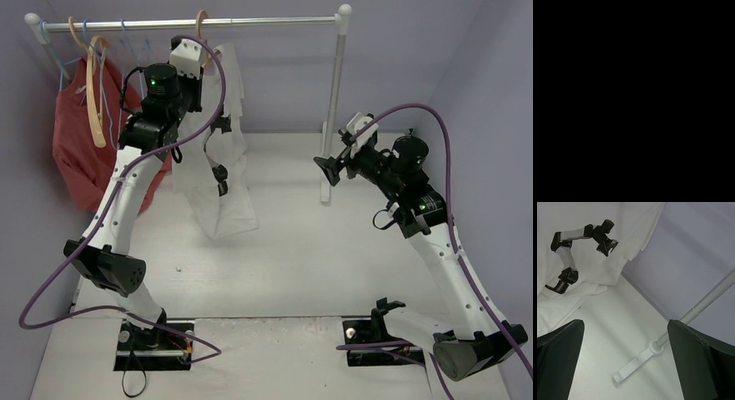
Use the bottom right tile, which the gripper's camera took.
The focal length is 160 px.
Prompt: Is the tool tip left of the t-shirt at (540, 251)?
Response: no

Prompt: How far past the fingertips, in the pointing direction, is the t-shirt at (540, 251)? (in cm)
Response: roughly 30.1 cm

